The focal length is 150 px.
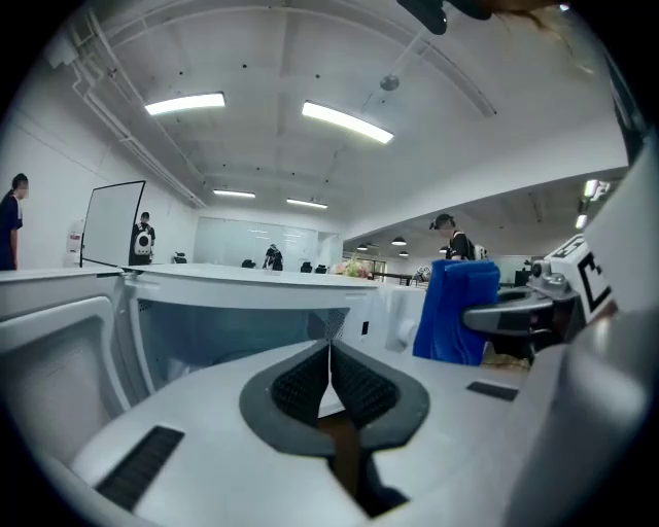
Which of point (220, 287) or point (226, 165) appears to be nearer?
point (220, 287)

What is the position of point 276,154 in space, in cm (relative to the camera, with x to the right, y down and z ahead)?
(-136.9, -285.8, 347.3)

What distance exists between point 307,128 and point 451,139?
2776 millimetres

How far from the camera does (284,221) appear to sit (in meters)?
5.358

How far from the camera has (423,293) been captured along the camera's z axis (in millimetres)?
257

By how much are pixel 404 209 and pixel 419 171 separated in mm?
893

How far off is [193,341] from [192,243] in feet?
20.336

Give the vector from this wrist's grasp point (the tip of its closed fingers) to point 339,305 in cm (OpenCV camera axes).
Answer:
(0.7, 0.7, 11.0)

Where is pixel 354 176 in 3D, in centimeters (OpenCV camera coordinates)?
(78.2, -263.5, 429.1)

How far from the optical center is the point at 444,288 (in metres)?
0.153

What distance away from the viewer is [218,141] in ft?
8.862

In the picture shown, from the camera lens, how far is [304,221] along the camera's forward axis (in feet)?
18.197

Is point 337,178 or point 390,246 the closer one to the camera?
point 337,178

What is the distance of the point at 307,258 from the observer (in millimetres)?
5573

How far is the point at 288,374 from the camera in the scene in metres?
0.064

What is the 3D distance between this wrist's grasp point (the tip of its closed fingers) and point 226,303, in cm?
13.4

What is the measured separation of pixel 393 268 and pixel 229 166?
6.356 meters

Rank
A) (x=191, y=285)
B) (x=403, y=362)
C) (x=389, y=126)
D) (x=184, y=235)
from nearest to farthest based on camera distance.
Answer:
(x=403, y=362)
(x=191, y=285)
(x=389, y=126)
(x=184, y=235)

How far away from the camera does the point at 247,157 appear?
3506 mm

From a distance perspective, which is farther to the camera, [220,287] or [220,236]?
[220,236]

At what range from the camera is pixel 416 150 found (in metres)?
2.525

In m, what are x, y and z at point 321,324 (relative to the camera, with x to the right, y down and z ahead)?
(-0.015, 0.131, 0.320)

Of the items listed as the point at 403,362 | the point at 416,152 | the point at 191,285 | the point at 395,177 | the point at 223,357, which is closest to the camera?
the point at 403,362

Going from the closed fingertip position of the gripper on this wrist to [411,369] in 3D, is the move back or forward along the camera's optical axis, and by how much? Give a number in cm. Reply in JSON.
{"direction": "back", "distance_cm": 4.8}

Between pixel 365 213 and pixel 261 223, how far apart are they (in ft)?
11.735

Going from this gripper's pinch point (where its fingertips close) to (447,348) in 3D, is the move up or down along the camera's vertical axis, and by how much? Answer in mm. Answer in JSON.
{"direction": "down", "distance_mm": 44}

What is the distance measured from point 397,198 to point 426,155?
3.792ft
